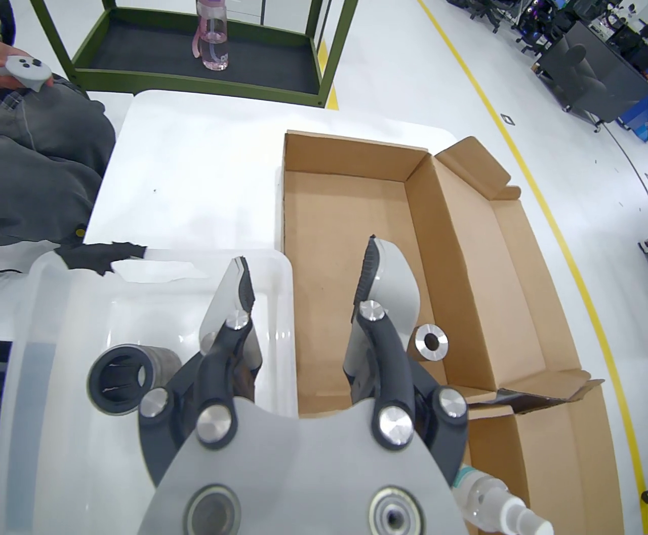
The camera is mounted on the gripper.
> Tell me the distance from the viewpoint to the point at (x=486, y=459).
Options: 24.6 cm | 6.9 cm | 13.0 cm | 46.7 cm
24.6 cm
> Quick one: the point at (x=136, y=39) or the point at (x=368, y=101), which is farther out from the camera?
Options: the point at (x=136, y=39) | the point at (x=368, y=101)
the point at (x=368, y=101)
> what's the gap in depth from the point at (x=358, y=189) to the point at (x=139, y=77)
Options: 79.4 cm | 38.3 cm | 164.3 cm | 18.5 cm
18.5 cm
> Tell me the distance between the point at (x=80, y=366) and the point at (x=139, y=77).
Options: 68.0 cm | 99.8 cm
68.0 cm
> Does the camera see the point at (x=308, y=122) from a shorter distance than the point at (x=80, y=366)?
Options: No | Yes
No
